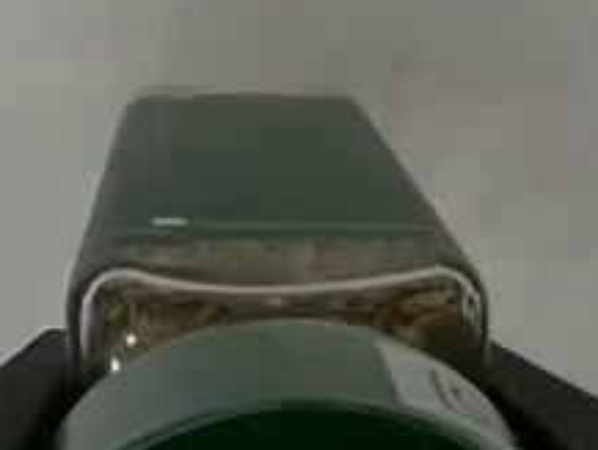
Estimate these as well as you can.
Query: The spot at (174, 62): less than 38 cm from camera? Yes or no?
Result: Yes
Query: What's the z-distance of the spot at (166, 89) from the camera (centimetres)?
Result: It's roughly 17.2 cm from the lens.
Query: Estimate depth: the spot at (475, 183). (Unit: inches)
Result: Its depth is about 7.3 in.
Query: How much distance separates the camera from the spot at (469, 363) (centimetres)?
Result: I'd say 8.8 cm.
